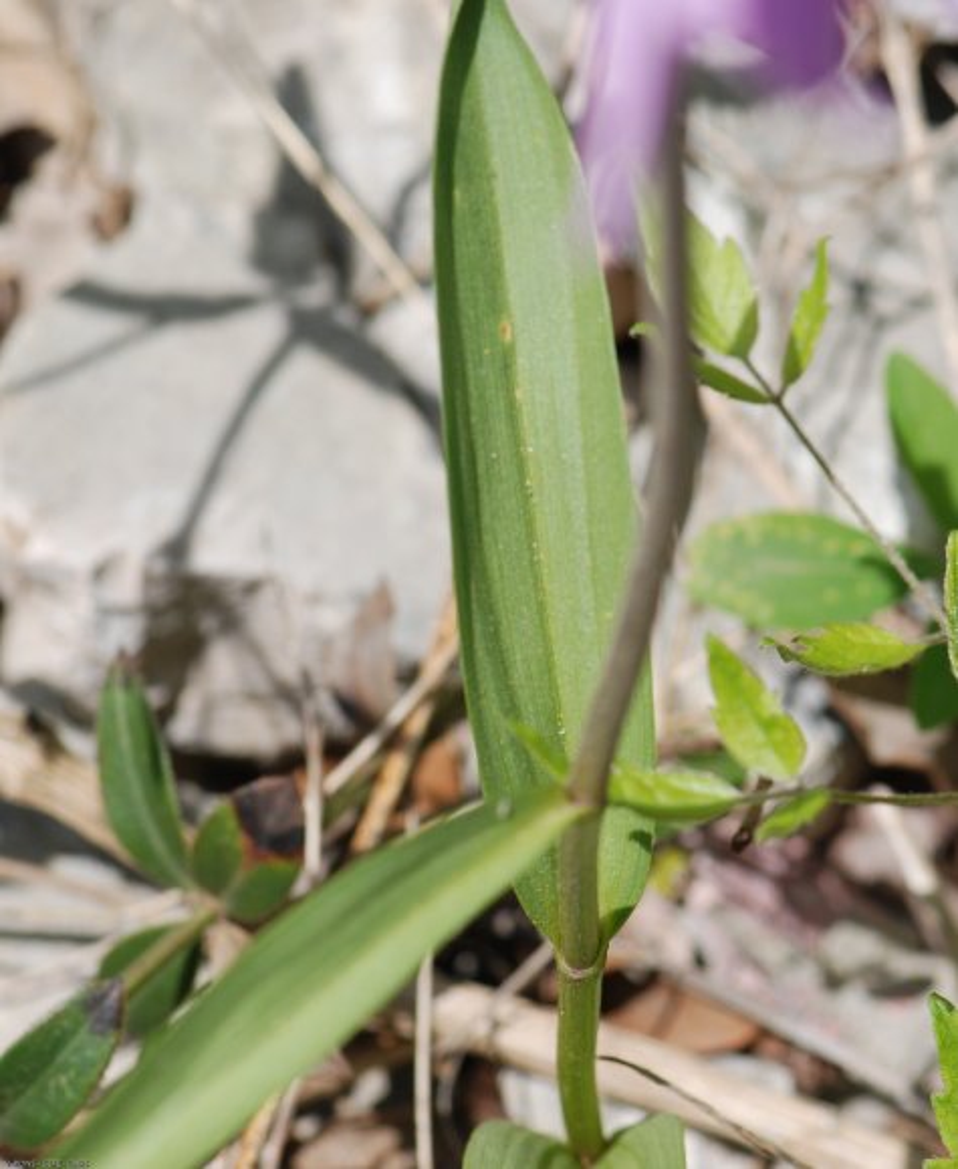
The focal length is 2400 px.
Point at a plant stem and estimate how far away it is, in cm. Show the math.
Position in the image: (622, 688)
Edges: (573, 1147), (678, 123)
Size in the image = √((678 − 573)² + (1147 − 123)²) = 1029 px
Actual size ≈ 9.0 cm
Depth = focal length × actual size ÷ size in the image = 2400 × 9.0 ÷ 1029 = 21.0 cm
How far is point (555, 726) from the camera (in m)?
0.246
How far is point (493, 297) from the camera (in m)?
0.246
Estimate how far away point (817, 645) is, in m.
0.237
